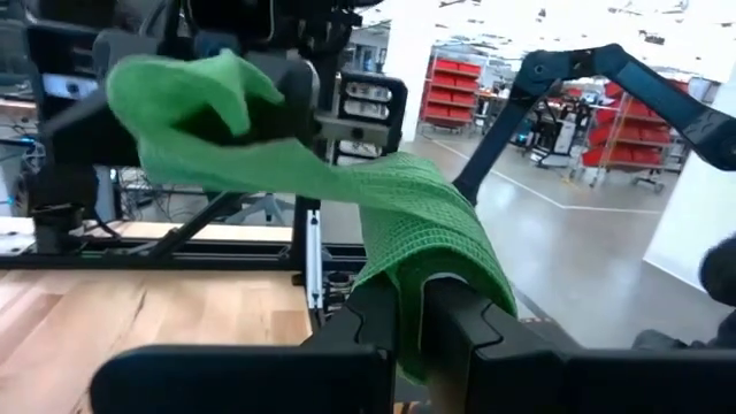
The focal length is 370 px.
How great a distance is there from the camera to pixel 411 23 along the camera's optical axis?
4.536 m

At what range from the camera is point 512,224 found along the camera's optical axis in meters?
3.287

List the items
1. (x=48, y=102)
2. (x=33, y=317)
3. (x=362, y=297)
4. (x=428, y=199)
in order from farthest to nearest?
(x=33, y=317) → (x=48, y=102) → (x=428, y=199) → (x=362, y=297)

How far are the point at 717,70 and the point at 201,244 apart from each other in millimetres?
6009

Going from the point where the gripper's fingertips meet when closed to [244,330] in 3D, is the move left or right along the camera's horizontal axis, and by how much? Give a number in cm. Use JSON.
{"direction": "left", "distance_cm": 17.3}

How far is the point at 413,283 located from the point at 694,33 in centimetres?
602.6

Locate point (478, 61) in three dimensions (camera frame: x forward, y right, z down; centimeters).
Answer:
(475.5, 139.1, -190.5)

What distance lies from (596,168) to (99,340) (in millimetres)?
5159

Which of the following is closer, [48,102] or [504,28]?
[48,102]

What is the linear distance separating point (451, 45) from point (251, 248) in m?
4.776

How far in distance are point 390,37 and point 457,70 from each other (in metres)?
0.965

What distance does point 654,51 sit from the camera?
447.8 cm

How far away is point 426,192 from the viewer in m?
0.115

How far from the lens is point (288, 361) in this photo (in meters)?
0.035

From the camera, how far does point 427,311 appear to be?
0.084 m

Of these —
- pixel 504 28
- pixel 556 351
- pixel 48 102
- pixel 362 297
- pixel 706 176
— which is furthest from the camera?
pixel 504 28

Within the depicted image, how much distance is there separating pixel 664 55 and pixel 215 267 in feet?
18.976

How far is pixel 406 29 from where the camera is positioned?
14.960ft

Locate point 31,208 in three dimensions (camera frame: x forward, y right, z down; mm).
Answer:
(503, -462, -2)

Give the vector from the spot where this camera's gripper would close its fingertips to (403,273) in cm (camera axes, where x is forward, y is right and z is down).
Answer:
(-1.8, -0.2, -0.4)

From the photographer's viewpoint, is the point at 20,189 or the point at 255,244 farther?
the point at 255,244

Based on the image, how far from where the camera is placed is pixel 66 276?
0.529 meters

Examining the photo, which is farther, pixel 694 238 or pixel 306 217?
pixel 694 238

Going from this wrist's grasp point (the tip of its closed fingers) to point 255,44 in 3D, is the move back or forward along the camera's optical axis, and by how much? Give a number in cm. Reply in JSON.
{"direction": "forward", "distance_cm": 7.8}

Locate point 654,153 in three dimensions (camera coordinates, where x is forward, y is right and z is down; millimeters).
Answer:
(4432, 3421, -681)

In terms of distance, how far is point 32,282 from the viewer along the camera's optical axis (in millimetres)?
507

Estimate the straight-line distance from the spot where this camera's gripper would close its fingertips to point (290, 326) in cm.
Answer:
43.5
